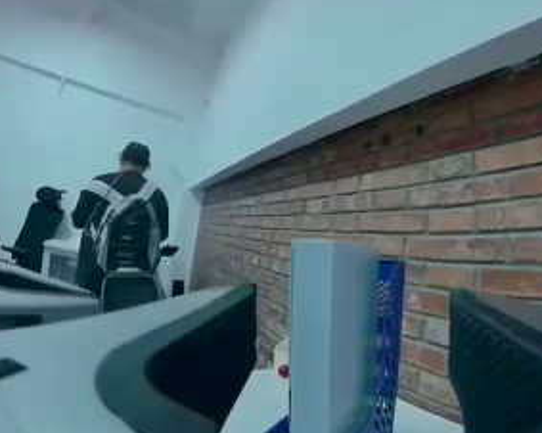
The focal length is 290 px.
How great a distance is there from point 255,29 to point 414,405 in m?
2.233

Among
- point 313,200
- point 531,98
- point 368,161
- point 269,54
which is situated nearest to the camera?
point 531,98

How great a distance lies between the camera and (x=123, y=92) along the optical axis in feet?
8.976

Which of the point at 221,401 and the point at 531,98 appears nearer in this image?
the point at 221,401

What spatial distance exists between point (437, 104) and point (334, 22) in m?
0.503

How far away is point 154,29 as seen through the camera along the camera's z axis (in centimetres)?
280.7

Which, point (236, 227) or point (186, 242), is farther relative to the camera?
point (186, 242)

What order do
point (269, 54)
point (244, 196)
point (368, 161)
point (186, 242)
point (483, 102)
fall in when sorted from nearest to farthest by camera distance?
point (483, 102), point (368, 161), point (269, 54), point (244, 196), point (186, 242)

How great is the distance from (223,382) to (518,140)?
1.866ft

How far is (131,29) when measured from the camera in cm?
270.7

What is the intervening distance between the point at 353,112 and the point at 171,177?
2544 mm

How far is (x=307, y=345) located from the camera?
256 millimetres

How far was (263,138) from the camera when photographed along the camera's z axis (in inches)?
47.09

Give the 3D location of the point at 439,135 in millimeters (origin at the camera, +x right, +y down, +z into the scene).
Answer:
(372, -175, 554)

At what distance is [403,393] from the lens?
57.5 cm

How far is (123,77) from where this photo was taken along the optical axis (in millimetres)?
2722

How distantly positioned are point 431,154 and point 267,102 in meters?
0.875

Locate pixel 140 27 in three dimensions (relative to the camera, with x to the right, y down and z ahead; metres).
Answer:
(-1.520, -1.915, 2.742)

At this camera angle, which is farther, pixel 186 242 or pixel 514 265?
pixel 186 242

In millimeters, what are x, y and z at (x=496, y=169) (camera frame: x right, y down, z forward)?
(412, -73, 424)

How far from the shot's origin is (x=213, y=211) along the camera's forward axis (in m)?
2.406

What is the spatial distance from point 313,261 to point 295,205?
0.884m

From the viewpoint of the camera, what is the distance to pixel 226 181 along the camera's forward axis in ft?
7.133
